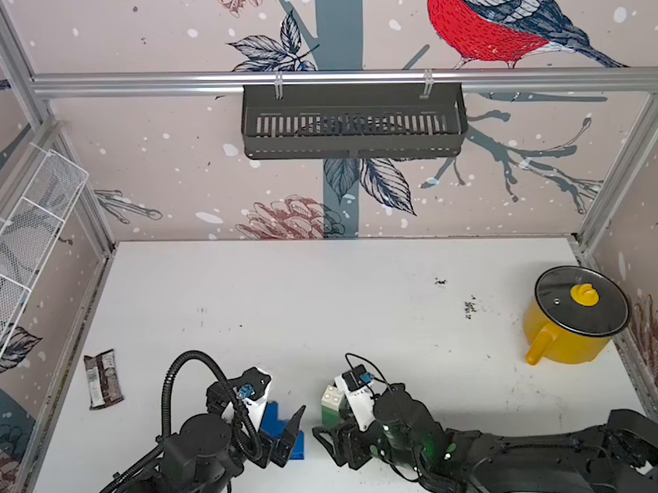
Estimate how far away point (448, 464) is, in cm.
66.2
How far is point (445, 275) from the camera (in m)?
1.164
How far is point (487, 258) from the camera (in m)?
1.217
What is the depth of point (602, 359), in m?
1.013
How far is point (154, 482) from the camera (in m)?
0.604
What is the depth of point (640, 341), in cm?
107.3
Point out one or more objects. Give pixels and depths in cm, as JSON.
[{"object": "blue long lego brick", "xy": [298, 453], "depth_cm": 87.0}, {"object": "yellow pot with lid", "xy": [574, 312], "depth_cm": 94.6}, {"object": "brown snack wrapper", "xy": [104, 387], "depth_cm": 96.8}]
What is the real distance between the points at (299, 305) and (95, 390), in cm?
44.2
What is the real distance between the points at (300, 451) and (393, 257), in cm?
54.3
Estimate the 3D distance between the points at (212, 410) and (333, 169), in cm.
64.8
